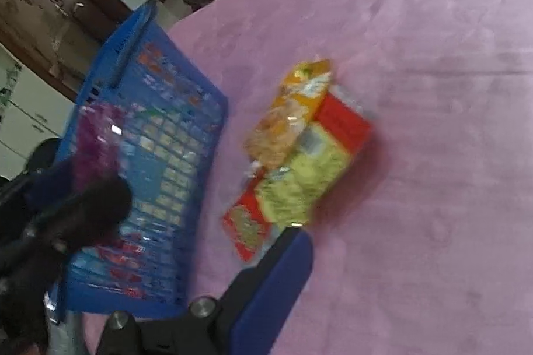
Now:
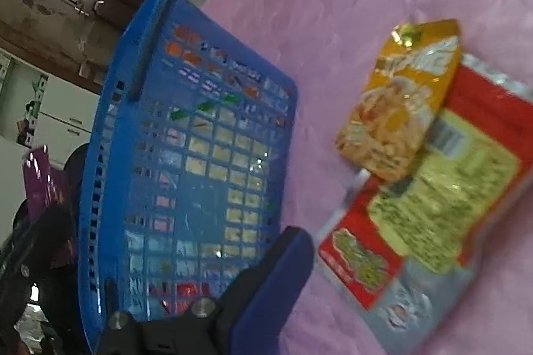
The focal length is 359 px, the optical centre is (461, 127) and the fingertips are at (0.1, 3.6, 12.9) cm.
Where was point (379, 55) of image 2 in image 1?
[284, 83]
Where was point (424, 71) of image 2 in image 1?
[305, 96]
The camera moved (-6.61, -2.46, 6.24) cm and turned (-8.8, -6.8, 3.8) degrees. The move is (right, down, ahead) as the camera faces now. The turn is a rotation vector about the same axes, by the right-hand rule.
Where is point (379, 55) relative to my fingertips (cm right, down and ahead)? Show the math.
In image 1: (284, 83)
Lens distortion: too large to triangulate
Depth by eye ≈ 20.6 cm
Right of the camera ≈ -4.8 cm
Down from the camera ≈ -4.3 cm
From the fingertips = (right, down, depth) - fingertips = (-4.8, -4.3, 20.6) - (0.1, 3.6, 12.9) = (-4.9, -7.9, 7.7) cm
Between the fingers? no
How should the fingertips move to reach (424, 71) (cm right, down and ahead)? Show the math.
In image 1: (305, 96)
Lens distortion: too large to triangulate
Depth by eye ≈ 18.4 cm
Right of the camera = (x - centre x) · depth / focal length = (424 - 461) · 18.4 / 359 = -1.9 cm
Down from the camera = (y - centre y) · depth / focal length = (71 - 127) · 18.4 / 359 = -2.9 cm
From the fingertips = (right, down, depth) - fingertips = (-1.9, -2.9, 18.4) - (0.1, 3.6, 12.9) = (-2.0, -6.5, 5.5) cm
Between the fingers? no
